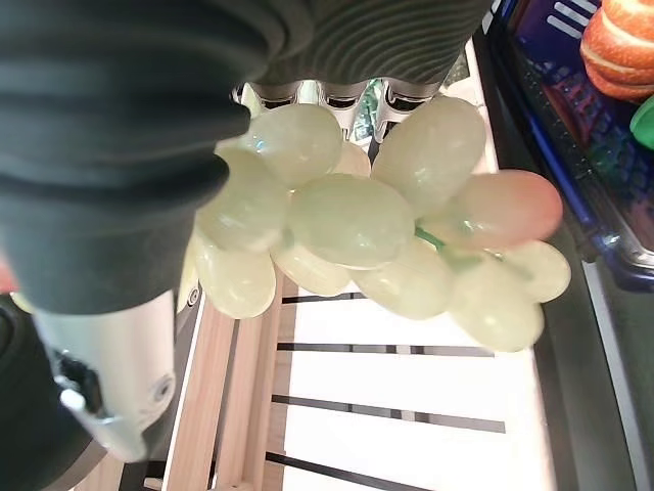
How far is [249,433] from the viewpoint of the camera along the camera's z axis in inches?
17.95

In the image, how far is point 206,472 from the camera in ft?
1.273

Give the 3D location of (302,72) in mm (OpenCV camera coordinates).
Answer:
(-2, -48, 83)

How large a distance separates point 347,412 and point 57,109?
1.494 feet

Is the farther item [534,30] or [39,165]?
[534,30]

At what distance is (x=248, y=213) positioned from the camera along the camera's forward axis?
8.5cm

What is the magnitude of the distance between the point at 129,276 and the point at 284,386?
479 millimetres

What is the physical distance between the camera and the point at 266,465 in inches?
18.23

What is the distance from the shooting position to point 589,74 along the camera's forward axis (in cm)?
39.6

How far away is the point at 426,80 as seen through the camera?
0.087 meters

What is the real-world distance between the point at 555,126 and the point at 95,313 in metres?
0.461

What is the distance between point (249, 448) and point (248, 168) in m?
0.468

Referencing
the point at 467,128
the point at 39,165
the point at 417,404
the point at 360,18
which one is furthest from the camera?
the point at 417,404

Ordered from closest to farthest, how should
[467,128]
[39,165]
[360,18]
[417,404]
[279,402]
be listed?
[39,165]
[360,18]
[467,128]
[417,404]
[279,402]

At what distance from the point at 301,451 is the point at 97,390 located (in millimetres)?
453

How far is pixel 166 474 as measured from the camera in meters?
0.352

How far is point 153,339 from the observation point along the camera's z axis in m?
0.067

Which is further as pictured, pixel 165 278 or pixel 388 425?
pixel 388 425

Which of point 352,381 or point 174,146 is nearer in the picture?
point 174,146

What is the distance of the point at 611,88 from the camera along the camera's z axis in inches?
15.33

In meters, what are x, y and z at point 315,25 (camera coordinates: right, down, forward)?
(0.001, -0.048, 0.066)

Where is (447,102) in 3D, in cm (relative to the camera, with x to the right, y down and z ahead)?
(3.8, -4.4, 9.0)
